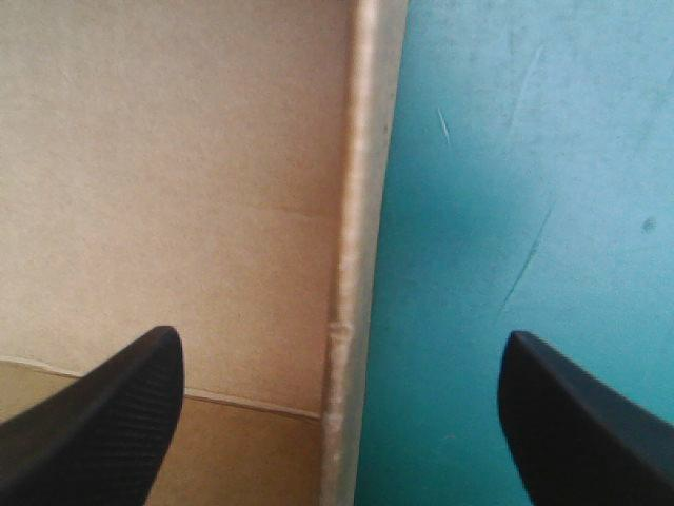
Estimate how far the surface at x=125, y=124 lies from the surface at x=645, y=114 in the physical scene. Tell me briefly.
As the crow flies, the surface at x=645, y=114 to the surface at x=125, y=124 is 175 mm.

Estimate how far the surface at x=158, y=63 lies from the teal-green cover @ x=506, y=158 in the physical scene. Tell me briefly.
As the crow flies, the teal-green cover @ x=506, y=158 to the surface at x=158, y=63 is 123 mm.

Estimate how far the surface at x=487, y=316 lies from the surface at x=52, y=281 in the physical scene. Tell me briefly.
As the crow flies, the surface at x=52, y=281 to the surface at x=487, y=316 is 171 mm.

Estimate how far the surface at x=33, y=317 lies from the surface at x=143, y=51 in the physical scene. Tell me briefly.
As the crow flies, the surface at x=143, y=51 to the surface at x=33, y=317 is 120 mm.

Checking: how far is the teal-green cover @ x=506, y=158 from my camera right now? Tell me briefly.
The depth of the teal-green cover @ x=506, y=158 is 175 mm.

